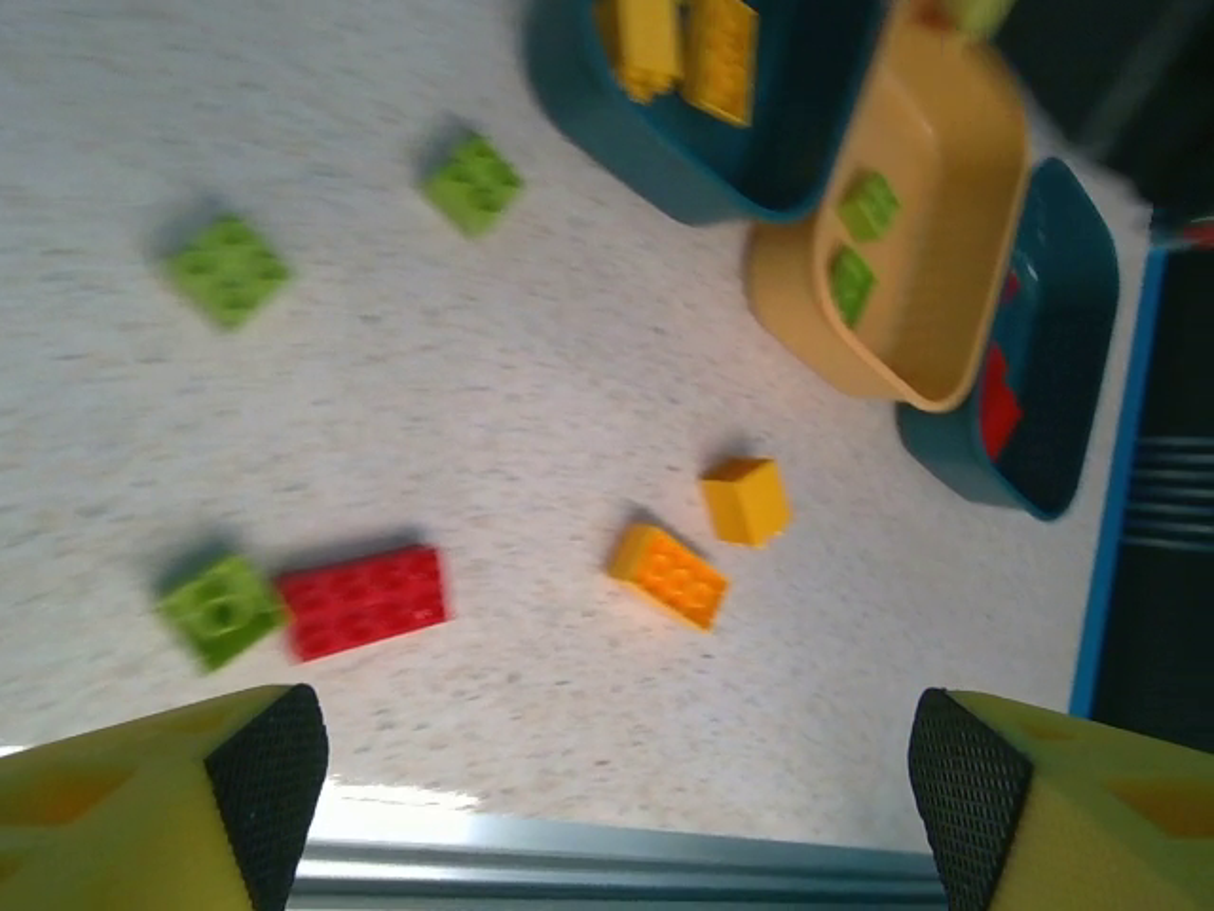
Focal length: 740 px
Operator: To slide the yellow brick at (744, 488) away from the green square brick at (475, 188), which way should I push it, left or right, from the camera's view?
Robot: right
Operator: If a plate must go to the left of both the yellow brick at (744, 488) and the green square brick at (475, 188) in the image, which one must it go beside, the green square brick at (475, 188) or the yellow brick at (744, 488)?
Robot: the green square brick
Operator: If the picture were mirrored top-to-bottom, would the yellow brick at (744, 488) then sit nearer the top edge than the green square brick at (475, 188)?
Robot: yes
